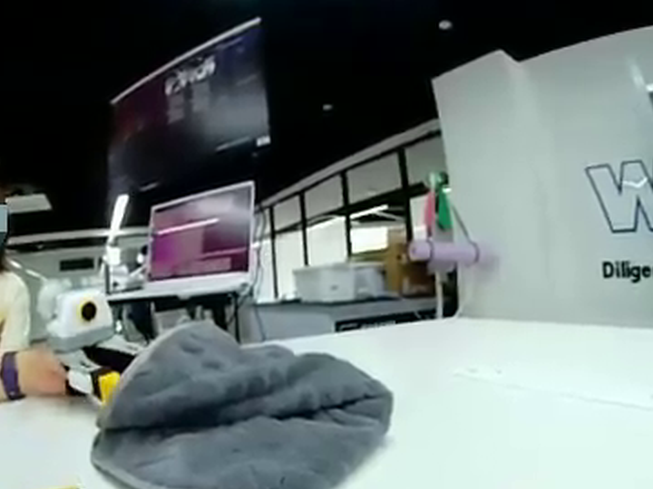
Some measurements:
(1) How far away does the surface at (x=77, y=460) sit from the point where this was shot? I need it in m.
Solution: Depth: 0.202 metres.
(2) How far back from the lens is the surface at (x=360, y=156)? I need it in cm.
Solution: Close to 480.2 centimetres.
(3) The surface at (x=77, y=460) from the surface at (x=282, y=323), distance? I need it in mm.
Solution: Looks like 2535 millimetres.
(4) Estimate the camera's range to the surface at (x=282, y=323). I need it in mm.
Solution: I'd say 2699 millimetres.
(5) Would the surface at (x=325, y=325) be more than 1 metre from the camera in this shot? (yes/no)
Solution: Yes.
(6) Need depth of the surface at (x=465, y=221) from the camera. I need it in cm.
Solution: Around 280.7 centimetres.
